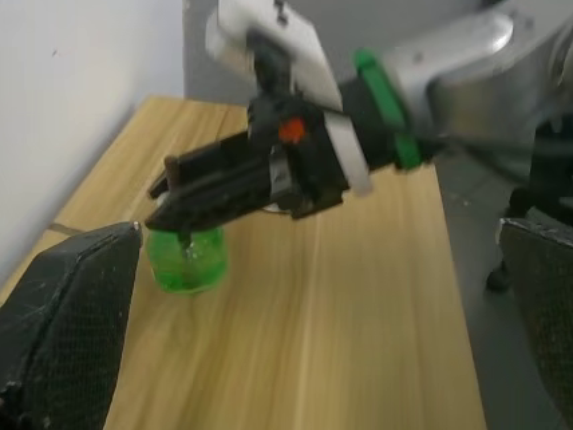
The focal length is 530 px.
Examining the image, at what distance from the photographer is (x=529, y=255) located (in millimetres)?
94

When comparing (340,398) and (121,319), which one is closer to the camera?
(121,319)

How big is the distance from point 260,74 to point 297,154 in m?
0.042

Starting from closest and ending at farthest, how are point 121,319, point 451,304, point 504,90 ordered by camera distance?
1. point 121,319
2. point 504,90
3. point 451,304

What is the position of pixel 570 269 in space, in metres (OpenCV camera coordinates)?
(0.043, 0.008, 0.082)

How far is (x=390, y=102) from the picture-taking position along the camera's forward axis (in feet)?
0.837

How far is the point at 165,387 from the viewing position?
0.290 m

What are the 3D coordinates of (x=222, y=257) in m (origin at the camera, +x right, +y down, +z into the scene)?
(-0.042, 0.027, 0.345)

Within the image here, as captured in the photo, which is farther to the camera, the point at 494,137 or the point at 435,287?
the point at 435,287

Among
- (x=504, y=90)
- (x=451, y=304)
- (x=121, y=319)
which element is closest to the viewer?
(x=121, y=319)

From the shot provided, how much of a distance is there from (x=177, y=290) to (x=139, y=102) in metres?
0.319

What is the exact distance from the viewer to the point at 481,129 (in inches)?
10.20

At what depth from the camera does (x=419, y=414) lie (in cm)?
28.7

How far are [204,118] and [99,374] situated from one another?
18.13 inches

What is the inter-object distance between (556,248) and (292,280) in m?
0.280

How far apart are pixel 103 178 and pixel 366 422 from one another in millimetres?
278

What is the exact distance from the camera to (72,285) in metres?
0.072

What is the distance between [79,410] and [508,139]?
9.56 inches

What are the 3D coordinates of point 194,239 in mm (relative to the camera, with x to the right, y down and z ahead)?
(-55, 14, 314)

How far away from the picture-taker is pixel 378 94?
25.5 centimetres

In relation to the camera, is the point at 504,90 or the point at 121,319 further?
the point at 504,90

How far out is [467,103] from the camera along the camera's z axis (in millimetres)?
251

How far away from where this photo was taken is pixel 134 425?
27.3cm
